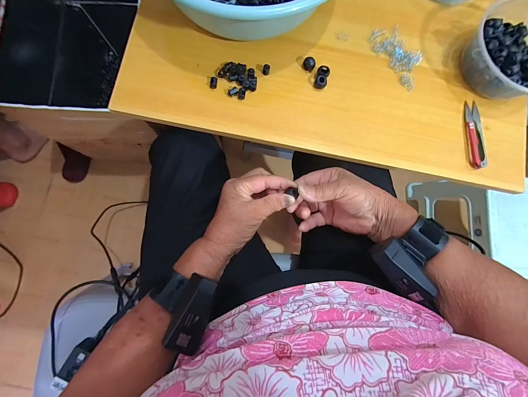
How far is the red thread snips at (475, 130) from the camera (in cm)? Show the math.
Edge pixels: (472, 101), (481, 168)
Real span ≈ 9.7 cm
Span in the image = √((481 − 472)² + (168 − 101)²) = 68 px
Focal length ≈ 250 px
Distance = focal length × real span ÷ span in the image = 250 × 9.7 ÷ 68 = 35.7 cm
